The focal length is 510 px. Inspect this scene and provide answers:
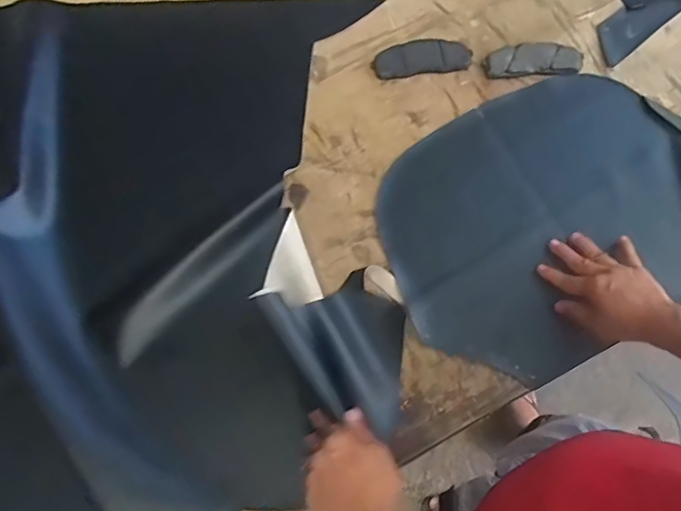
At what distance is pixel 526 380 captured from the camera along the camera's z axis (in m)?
0.59

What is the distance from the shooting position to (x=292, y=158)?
29.77 inches

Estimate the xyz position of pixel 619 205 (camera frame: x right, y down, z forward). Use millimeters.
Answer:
(386, -69, 653)

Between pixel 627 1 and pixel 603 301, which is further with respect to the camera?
pixel 627 1

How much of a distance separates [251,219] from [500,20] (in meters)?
0.49

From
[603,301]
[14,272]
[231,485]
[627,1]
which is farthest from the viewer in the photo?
[627,1]

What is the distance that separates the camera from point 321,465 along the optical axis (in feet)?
1.58

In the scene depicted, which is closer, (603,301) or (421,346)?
(603,301)

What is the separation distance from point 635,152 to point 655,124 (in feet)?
0.18

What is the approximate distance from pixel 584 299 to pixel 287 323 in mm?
353

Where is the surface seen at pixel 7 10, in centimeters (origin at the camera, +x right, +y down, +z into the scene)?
(-48.8, -36.2, 91.3)

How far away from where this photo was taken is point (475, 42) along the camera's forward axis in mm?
793

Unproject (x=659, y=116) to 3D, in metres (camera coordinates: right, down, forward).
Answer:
(0.465, -0.202, 0.687)

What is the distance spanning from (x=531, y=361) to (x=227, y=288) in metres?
0.40

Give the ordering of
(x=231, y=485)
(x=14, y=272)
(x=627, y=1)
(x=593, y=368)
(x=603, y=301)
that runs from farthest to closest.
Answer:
(x=593, y=368)
(x=627, y=1)
(x=14, y=272)
(x=231, y=485)
(x=603, y=301)

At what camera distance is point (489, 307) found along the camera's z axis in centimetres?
63.6

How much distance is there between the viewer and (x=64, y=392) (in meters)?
0.65

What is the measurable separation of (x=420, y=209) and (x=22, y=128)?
1.803 ft

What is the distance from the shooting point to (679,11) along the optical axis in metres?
0.75

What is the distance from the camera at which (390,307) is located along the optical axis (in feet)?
2.15

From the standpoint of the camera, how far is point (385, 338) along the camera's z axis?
640mm

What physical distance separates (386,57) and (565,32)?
28.0cm

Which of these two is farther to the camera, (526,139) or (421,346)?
(526,139)
